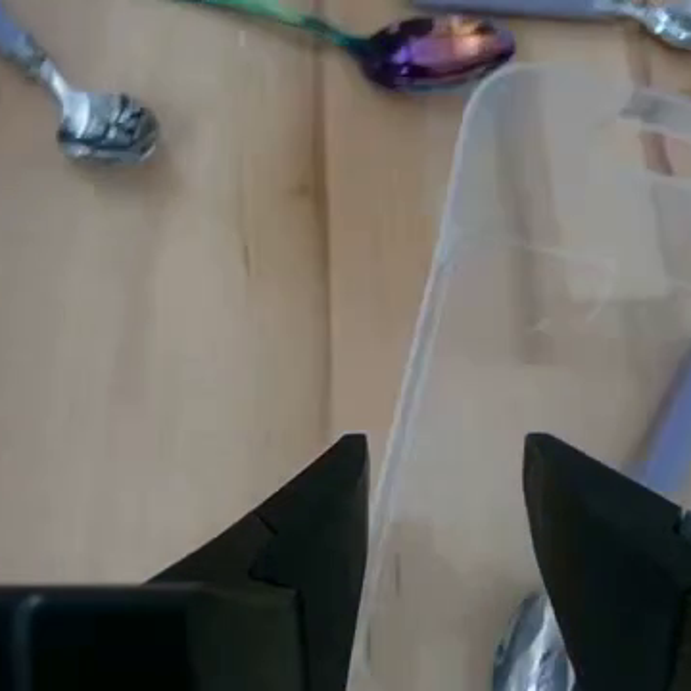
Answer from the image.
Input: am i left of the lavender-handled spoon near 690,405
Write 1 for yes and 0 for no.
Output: 1
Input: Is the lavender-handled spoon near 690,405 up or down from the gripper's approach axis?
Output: down
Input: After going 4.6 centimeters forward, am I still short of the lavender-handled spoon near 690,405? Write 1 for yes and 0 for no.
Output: 1
